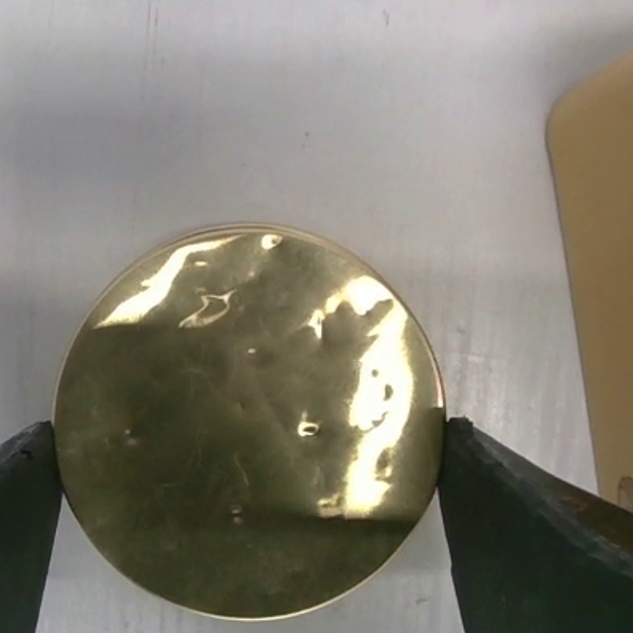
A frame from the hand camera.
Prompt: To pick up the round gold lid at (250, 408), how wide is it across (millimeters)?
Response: 77 millimeters

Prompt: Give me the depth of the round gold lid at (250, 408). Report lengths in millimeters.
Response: 134 millimeters

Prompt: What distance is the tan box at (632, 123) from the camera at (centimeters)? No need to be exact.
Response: 12 centimeters

